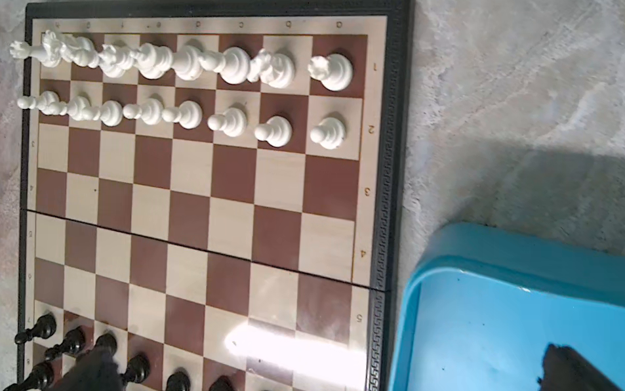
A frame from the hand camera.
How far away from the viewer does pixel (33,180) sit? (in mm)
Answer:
Depth: 343 mm.
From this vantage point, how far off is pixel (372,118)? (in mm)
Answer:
The camera is 229 mm from pixel (372,118).
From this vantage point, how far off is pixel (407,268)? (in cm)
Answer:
The depth is 24.9 cm.
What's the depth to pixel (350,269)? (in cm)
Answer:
The camera is 24.7 cm from pixel (350,269).
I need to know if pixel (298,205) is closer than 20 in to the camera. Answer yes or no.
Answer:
yes
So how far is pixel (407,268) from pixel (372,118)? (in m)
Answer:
Just about 0.080 m.
